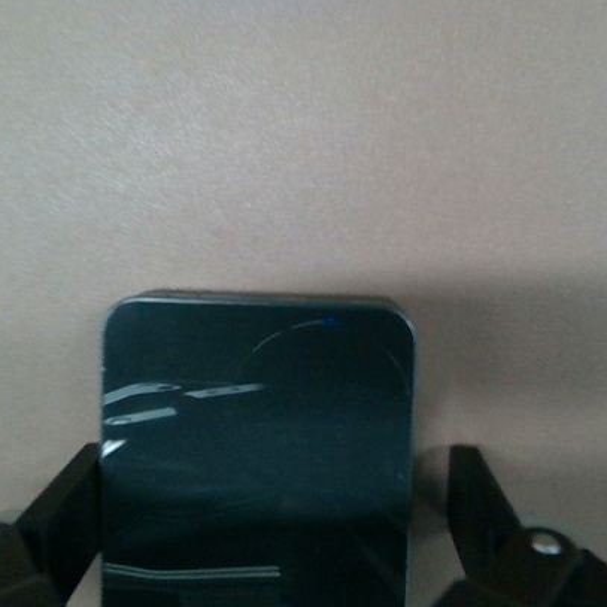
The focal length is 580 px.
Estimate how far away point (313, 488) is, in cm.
13.1
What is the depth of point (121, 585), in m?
0.129
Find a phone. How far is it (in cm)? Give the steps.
Pixel: (257, 443)
Edge pixels: (102, 449), (412, 449)
Span in the image = 412 - 102 = 310 px
Actual span: about 7.0 cm
Distance from the camera = focal length * actual span / span in the image = 580 * 7.0 / 310 = 13.1 cm
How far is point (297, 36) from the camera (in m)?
0.144
